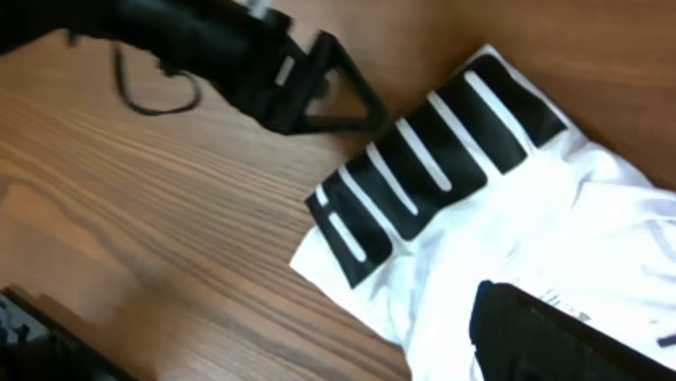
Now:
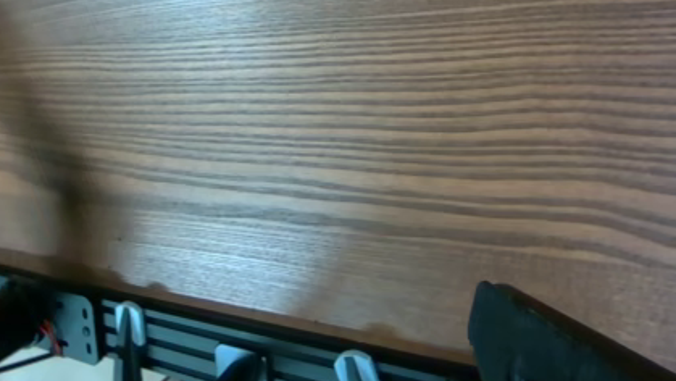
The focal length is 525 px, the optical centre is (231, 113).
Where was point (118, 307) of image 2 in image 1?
out of view
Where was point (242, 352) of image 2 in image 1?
out of view
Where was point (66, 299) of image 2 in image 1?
[99, 375]
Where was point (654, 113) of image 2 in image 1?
out of view
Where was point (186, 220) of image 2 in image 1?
[243, 346]
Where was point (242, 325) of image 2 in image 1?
out of view
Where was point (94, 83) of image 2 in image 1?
[204, 187]
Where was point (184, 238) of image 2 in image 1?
[234, 362]
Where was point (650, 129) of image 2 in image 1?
out of view
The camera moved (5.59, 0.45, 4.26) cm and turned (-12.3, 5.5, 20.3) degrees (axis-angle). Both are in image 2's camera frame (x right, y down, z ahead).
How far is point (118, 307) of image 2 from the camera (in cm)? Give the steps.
Match in image 1: out of view, so can't triangulate
Depth ~ 46.3 cm
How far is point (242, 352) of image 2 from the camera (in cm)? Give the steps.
Match in image 1: out of view, so can't triangulate
Depth ~ 40.7 cm
